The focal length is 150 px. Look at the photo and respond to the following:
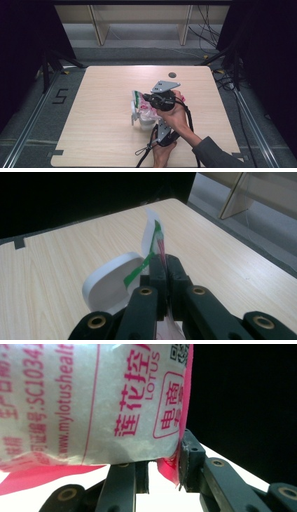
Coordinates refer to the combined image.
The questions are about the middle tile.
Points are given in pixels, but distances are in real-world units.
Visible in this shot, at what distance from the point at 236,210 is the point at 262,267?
1671 mm

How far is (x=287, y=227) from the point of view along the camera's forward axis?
1739 mm

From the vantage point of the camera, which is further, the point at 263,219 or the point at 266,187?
the point at 263,219

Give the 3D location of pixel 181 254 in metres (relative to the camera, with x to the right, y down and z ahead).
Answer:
(0.089, -0.003, 0.405)

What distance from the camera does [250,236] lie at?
1.583 m

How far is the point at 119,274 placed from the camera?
0.491ft

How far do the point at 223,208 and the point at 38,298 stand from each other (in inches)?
71.83

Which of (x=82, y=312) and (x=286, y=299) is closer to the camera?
(x=82, y=312)

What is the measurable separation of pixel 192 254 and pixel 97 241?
0.845ft

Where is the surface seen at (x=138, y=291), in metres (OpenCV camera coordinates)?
(-0.005, 0.017, 0.071)

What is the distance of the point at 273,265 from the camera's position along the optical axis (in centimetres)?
40.9

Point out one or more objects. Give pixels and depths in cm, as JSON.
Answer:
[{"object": "white round container", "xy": [108, 286], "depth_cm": 14.9}]

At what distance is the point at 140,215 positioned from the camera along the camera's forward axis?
0.513 m

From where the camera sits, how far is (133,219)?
49.3cm

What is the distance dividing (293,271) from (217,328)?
1742mm

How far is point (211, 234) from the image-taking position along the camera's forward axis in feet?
1.562

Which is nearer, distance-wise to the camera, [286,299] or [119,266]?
[119,266]

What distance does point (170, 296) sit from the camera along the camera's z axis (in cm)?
8.3
